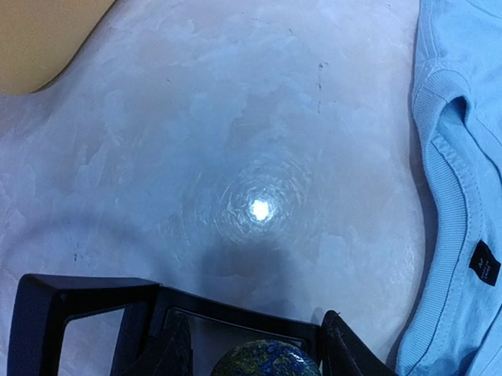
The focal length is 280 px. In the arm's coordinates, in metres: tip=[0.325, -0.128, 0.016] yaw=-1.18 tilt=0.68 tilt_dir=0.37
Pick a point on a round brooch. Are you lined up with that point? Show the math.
Round brooch: at (264, 361)
Where the gripper would land if it went straight down: (255, 325)
Error right in the image ≈ 0.002 m
Error up in the image ≈ -0.007 m
Image right, in the arm's axes = (cos(yaw), sin(yaw)) = (cos(-1.18), sin(-1.18)) = (0.381, -0.925)
Image up, in the arm's axes = (-sin(yaw), cos(yaw)) = (0.925, 0.381)
Move = error right · image right + error up · image up = 0.002 · (0.381, -0.925) + (-0.007) · (0.925, 0.381) = (-0.006, -0.005) m
Target = tip + move = (0.325, -0.128) + (-0.006, -0.005) = (0.319, -0.133) m
Length of the move = √((-0.006)² + (-0.005)²) = 0.008 m
Lined up (within 0.02 m)? 0.008 < 0.02, so yes
